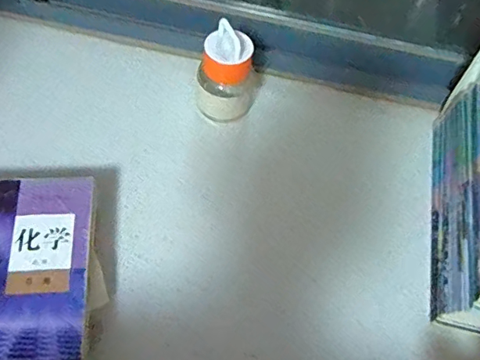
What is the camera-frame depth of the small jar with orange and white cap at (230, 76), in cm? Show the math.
Edge pixels: (224, 18), (223, 123)
Real size across the view ≈ 13.9 cm
Apparent size = √((224 - 223)² + (123 - 18)²) = 105 px
Focal length ≈ 480 px
Depth = focal length × real size / apparent size = 480 × 13.9 / 105 = 63.5 cm
